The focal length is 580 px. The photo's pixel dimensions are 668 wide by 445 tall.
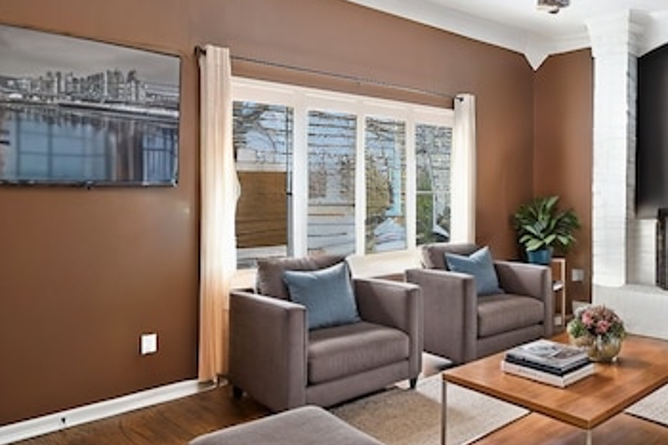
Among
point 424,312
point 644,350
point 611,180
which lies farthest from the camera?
point 611,180

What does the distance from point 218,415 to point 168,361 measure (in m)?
0.54

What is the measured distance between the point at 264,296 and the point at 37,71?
1764 mm

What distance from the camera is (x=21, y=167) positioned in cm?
346

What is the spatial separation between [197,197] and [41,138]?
3.09 feet

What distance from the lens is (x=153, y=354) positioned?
13.0 feet

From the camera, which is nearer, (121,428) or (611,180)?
(121,428)

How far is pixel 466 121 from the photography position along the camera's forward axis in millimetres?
5487

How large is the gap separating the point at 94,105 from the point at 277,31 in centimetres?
141

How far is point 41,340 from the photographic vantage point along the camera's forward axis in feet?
11.7

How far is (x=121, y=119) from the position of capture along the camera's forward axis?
3.75m

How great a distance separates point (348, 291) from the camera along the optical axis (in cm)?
403

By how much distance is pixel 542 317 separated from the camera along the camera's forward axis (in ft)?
15.4

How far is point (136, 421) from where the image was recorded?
3.70 metres

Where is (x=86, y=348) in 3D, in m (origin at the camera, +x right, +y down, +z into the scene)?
(-1.38, 0.72, 3.72)

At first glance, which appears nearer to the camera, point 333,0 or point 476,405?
point 476,405

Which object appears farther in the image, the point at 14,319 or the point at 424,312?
the point at 424,312

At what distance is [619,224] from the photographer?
5293mm

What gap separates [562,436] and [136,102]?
3.15m

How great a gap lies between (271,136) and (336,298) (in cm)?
136

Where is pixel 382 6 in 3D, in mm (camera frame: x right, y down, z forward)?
(436, -1848, 4915)

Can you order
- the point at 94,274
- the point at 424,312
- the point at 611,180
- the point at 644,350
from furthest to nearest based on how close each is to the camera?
the point at 611,180
the point at 424,312
the point at 94,274
the point at 644,350

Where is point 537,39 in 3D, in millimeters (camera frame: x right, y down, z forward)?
(2255, -2032, 6074)
